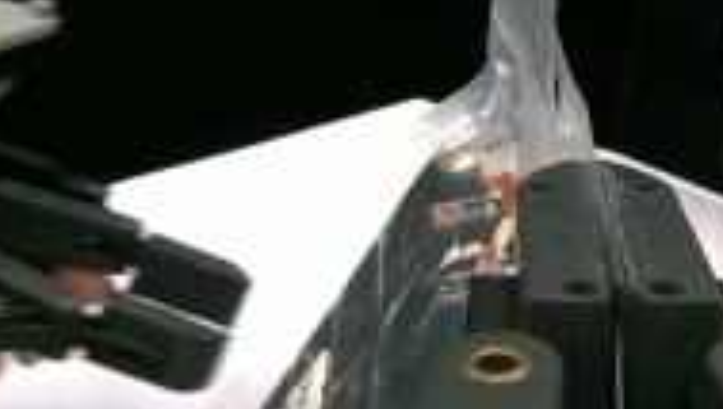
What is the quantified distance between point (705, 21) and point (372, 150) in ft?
3.738

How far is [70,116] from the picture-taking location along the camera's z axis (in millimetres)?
1322

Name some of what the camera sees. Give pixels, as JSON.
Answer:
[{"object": "bag", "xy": [480, 219]}]

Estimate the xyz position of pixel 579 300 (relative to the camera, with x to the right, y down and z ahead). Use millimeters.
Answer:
(22, 10, 80)

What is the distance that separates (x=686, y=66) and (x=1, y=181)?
1.483 m

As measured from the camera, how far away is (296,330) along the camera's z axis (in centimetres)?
44.7

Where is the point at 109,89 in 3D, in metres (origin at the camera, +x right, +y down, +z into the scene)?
(-0.372, -0.174, 1.345)

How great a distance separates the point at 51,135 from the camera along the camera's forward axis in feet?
4.328

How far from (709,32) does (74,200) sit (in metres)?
1.499

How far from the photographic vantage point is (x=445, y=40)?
1.677m

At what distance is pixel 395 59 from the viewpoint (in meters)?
1.634

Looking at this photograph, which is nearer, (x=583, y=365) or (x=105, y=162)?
(x=583, y=365)

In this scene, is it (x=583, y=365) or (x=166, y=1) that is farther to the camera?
(x=166, y=1)

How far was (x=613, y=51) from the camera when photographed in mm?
1484

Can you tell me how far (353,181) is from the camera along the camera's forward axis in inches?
23.88

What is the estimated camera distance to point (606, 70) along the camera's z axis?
1.511 metres

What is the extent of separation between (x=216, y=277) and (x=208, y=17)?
1159 mm

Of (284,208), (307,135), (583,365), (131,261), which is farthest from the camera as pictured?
(307,135)
